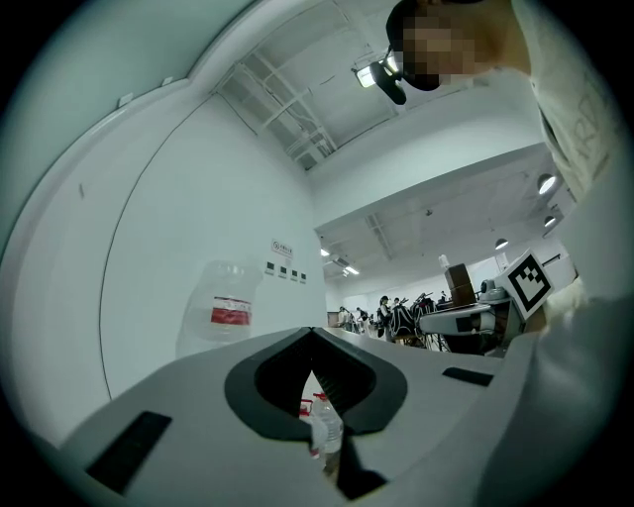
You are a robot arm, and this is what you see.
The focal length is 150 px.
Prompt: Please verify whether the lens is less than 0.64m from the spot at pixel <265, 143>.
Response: No.

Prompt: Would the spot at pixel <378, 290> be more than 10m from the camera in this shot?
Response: No.

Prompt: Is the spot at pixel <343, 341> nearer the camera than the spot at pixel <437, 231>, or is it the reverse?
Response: spot at pixel <343, 341>

